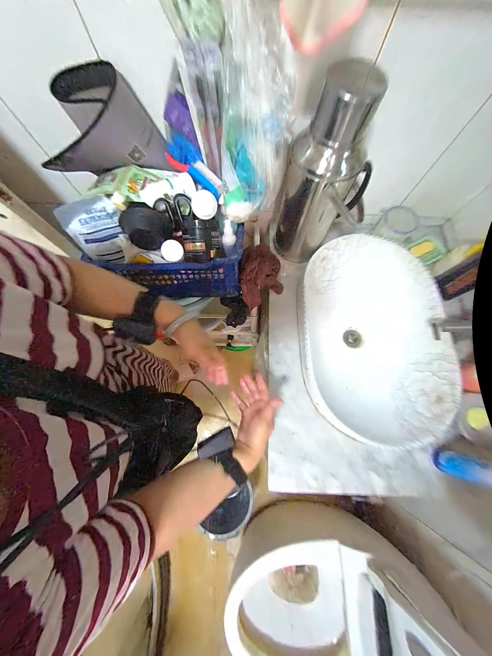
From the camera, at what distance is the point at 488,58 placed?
382 millimetres

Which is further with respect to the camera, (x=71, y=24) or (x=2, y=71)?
(x=2, y=71)

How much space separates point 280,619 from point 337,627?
0.661ft

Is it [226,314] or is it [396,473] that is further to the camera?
[226,314]

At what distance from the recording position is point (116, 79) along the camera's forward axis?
1.334 ft

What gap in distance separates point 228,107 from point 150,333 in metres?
0.39

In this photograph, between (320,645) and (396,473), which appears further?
(320,645)

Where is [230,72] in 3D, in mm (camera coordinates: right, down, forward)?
(-22, -378, 317)

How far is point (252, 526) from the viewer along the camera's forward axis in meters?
1.00

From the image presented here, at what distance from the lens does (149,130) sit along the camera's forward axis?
1.511 feet

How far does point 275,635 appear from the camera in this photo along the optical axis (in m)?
0.78

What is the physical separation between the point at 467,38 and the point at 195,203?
546 millimetres

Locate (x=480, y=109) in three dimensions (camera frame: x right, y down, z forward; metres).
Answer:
(0.491, -0.458, 0.449)

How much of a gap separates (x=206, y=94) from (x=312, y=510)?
4.877 feet

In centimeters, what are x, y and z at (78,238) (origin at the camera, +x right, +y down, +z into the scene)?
(-36.6, -19.6, 46.9)

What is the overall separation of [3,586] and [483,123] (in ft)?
3.26

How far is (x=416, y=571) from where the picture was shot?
0.70 m

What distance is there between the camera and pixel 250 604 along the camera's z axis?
0.86m

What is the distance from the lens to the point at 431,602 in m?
0.59

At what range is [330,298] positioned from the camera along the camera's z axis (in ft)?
2.41

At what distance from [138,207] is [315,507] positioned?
55.34 inches

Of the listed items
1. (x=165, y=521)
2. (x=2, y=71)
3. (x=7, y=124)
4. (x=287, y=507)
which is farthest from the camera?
(x=287, y=507)

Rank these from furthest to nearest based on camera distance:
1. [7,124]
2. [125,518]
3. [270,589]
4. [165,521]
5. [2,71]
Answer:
[270,589], [7,124], [2,71], [165,521], [125,518]
